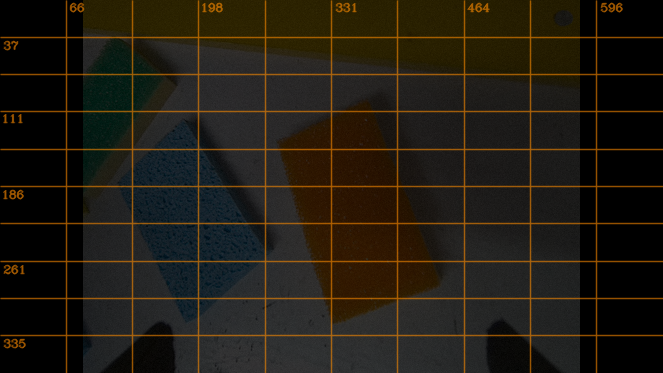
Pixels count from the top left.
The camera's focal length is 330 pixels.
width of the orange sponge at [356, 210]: 6.8 centimetres
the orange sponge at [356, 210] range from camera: 20.7 centimetres
